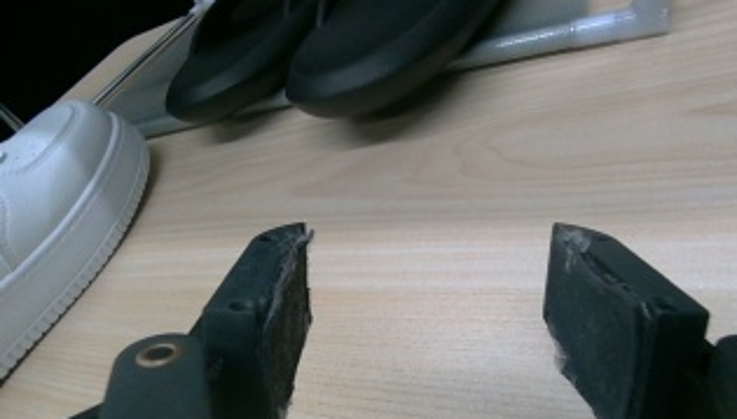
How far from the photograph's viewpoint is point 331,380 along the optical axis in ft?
0.50

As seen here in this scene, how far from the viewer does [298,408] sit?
0.15 m

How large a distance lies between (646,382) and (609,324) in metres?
0.01

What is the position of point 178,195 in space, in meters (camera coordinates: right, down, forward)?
(-0.106, -0.008, 0.289)

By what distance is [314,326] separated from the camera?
17.1cm

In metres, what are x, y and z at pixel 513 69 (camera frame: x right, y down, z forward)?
(0.064, -0.062, 0.225)

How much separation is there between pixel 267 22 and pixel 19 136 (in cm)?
15.7

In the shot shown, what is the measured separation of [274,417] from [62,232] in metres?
0.23

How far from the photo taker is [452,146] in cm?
20.5

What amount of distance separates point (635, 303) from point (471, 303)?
0.08 metres

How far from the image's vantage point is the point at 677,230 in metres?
0.13

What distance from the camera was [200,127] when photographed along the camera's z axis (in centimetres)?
34.5

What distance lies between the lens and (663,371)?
0.07 meters

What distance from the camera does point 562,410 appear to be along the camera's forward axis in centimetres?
11.6

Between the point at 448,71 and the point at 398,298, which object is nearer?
the point at 398,298

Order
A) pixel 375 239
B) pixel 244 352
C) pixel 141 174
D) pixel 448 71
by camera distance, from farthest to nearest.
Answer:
pixel 141 174 → pixel 448 71 → pixel 375 239 → pixel 244 352

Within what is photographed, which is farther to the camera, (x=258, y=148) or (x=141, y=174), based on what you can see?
(x=141, y=174)

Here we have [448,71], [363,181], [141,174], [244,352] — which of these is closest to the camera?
[244,352]

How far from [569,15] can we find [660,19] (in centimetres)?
4.3

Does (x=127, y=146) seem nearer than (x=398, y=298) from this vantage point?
No

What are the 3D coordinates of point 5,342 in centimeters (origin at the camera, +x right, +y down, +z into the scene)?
(-16.6, 6.1, 23.4)

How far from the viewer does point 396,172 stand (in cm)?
21.1

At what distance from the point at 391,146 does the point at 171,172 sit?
6.27 inches
